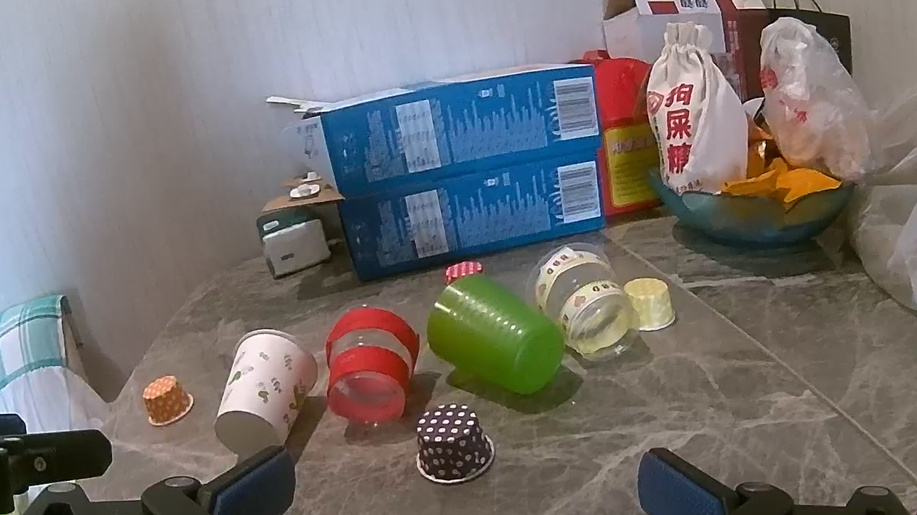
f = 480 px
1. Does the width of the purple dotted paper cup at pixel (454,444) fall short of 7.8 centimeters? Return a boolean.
true
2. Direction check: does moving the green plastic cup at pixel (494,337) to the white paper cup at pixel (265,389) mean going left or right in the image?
left
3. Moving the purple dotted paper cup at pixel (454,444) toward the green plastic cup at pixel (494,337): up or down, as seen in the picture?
up
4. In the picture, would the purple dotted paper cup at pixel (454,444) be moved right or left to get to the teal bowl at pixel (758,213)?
right
